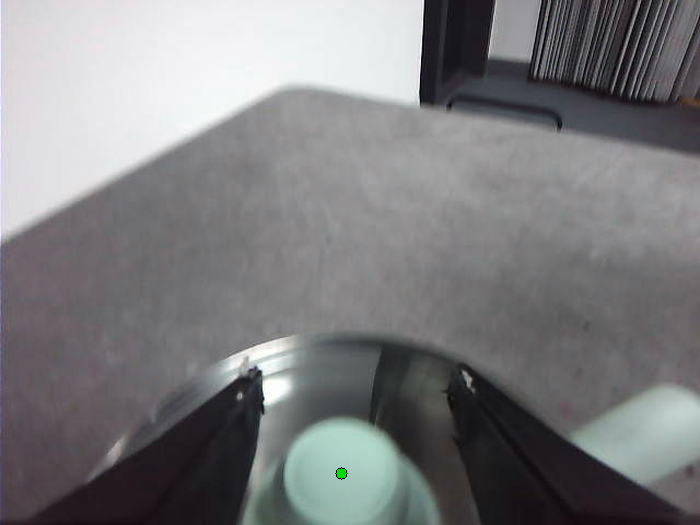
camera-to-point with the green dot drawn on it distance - 11.5 cm
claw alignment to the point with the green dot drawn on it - Left by 0.5 cm, down by 1.5 cm
